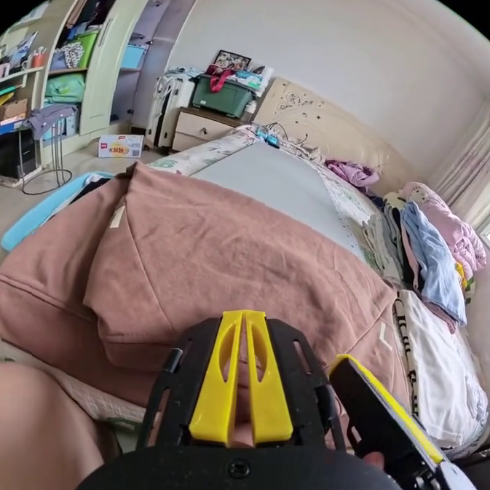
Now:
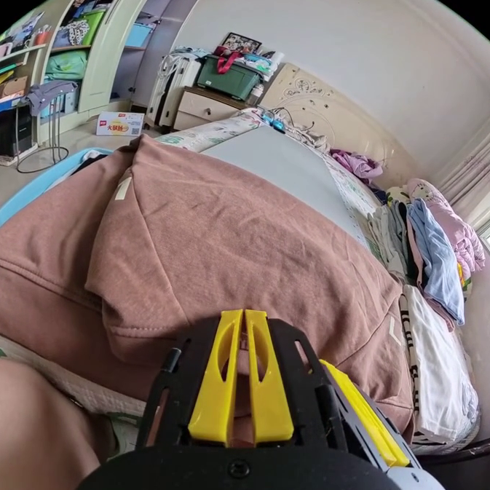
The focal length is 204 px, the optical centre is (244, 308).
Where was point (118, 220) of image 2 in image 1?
[111, 246]
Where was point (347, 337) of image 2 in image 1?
[333, 342]
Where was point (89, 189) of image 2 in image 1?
[89, 217]
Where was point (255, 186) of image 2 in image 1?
[242, 205]
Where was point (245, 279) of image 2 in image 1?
[226, 292]
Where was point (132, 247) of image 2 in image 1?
[122, 268]
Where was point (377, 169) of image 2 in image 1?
[373, 176]
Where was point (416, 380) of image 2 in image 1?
[415, 385]
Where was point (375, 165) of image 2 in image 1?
[370, 172]
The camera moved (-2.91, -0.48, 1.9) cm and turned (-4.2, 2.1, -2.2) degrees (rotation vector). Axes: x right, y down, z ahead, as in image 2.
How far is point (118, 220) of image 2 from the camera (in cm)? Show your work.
In image 1: (111, 246)
Lens distortion: too large to triangulate
Depth: about 16.0 cm
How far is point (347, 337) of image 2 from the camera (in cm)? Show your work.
In image 1: (333, 342)
Lens distortion: too large to triangulate
Depth: about 22.7 cm
